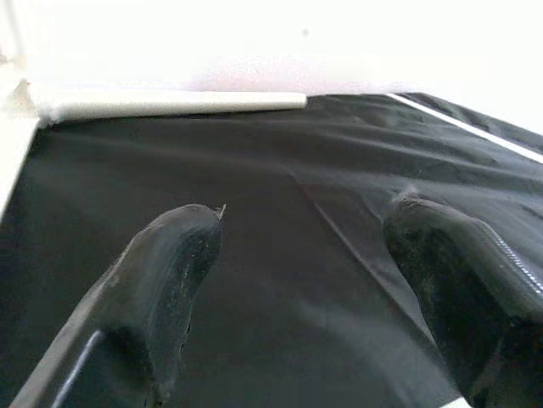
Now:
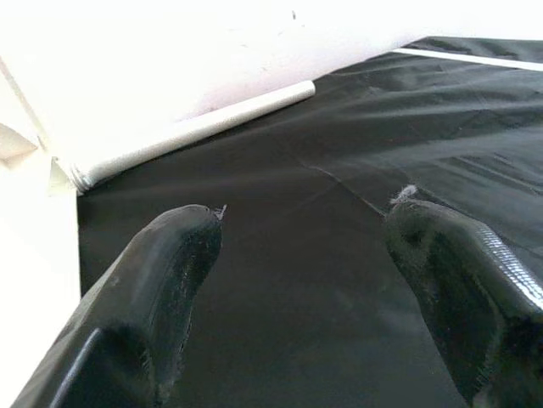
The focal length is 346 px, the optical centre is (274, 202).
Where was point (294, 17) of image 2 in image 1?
[306, 35]
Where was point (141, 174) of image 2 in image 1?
[112, 127]
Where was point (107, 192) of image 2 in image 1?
[72, 133]
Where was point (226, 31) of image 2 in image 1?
[237, 22]
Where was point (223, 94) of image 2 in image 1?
[217, 81]
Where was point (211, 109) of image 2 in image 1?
[202, 89]
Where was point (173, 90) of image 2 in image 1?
[170, 60]
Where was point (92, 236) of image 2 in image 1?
[42, 167]
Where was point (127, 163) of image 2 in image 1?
[102, 113]
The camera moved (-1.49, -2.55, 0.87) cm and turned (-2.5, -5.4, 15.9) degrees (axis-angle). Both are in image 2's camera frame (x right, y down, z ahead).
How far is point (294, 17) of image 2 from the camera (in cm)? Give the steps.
Same point in image 1: (306, 35)
Lens distortion: small
Without the rotation = (306, 35) rotated by (2.5, 5.4, -15.9) degrees = (289, 8)
Parallax in y = 8 - 17 = -9 px, too small to triangulate
Depth: about 62.9 cm
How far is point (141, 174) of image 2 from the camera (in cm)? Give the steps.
Same point in image 1: (112, 127)
Lens distortion: small
Without the rotation = (112, 127) rotated by (2.5, 5.4, -15.9) degrees = (133, 156)
Parallax in y = 156 - 174 = -18 px
Pixels from centre = 156 - 202 = -46 px
Depth = (focal length * move down - pixels from centre * move ahead) / parallax = (346 * (-2.55) - (-46) * 0.87) / (-18) = (-882.3 - (-40.02)) / (-18) = -842.28 / (-18) = 46.8 cm
